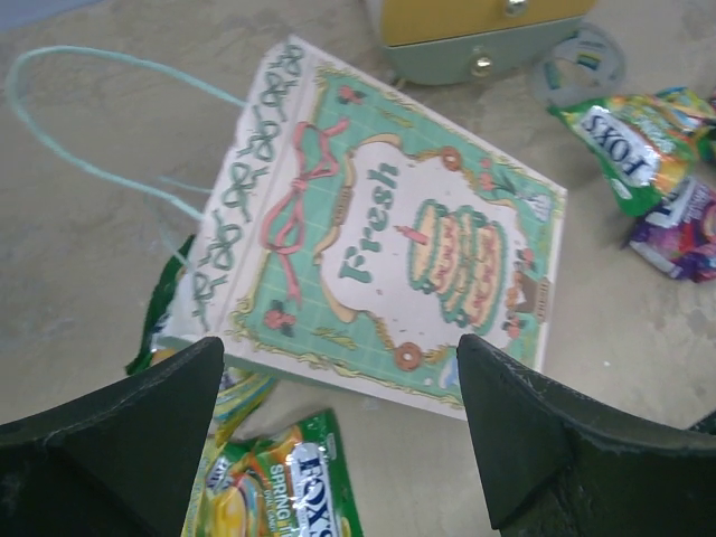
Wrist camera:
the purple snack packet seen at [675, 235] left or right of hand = right
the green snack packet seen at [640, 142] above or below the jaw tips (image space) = above
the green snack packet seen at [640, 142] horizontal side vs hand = right
